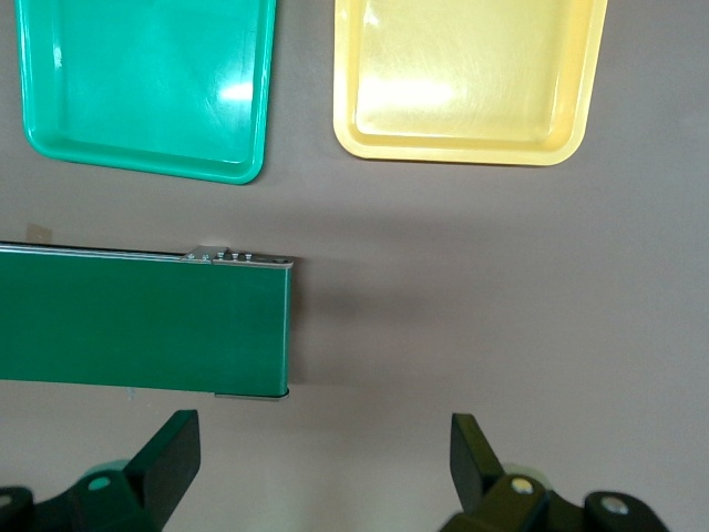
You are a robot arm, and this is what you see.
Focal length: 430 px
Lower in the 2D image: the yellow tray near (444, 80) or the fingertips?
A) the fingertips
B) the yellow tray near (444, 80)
A) the fingertips

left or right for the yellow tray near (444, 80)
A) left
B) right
B) right

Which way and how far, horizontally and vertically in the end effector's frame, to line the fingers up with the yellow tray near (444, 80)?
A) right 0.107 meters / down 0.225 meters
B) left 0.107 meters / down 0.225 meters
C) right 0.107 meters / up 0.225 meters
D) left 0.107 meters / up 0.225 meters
C) right 0.107 meters / up 0.225 meters

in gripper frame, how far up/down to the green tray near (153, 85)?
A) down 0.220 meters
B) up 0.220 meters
B) up 0.220 meters

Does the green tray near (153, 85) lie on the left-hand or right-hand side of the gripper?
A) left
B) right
A) left

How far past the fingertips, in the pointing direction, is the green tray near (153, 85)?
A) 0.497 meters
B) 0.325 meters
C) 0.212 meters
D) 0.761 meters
B) 0.325 meters

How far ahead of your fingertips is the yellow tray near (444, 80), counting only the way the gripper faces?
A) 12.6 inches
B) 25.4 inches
A) 12.6 inches

